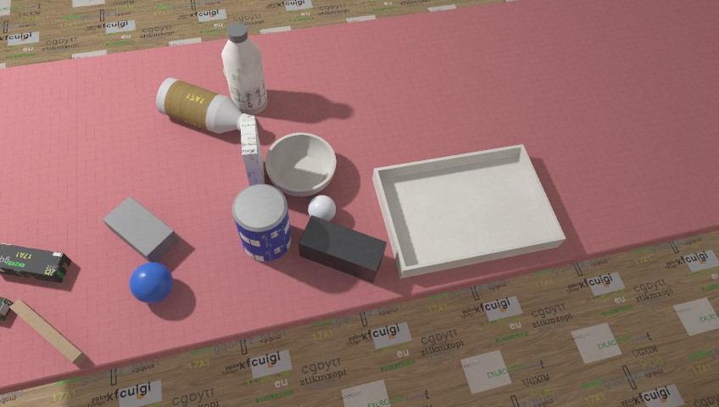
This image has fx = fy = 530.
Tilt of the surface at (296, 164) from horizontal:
0 degrees
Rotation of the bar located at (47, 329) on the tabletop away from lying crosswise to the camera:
35 degrees
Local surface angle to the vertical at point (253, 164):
0 degrees
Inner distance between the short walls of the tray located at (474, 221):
24.8 centimeters
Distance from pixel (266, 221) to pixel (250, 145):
11.9 centimeters
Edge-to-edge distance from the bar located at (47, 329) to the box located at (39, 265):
3.6 centimeters
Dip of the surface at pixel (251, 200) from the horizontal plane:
0 degrees
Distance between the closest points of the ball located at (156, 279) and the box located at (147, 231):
1.0 centimeters
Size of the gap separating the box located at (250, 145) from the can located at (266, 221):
4.0 centimeters
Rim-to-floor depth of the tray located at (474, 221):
2.7 centimeters
